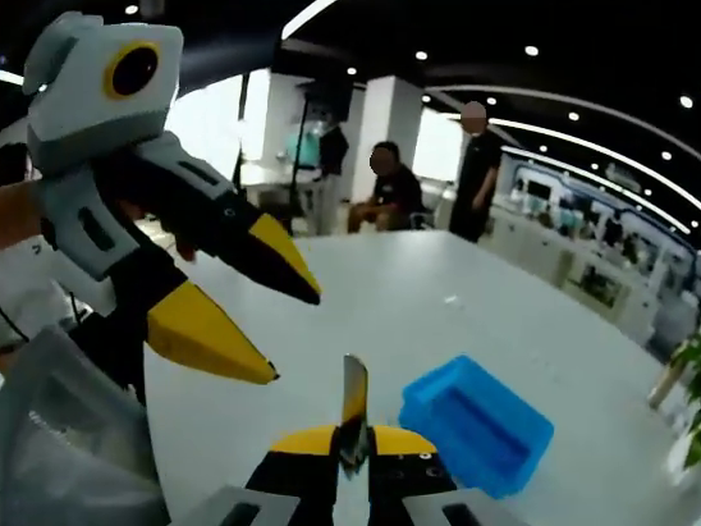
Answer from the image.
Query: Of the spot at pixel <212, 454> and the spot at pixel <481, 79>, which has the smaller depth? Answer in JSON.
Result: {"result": "spot at pixel <212, 454>"}
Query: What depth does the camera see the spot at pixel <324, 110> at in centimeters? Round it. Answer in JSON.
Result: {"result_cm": 174}
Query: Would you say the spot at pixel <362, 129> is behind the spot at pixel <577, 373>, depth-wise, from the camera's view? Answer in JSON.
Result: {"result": true}
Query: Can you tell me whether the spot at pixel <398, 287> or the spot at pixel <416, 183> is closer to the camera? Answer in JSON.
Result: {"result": "spot at pixel <398, 287>"}
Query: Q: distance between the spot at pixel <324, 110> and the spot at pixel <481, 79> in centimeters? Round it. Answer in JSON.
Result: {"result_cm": 255}
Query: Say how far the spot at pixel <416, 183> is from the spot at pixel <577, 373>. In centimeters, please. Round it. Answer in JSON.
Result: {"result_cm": 209}
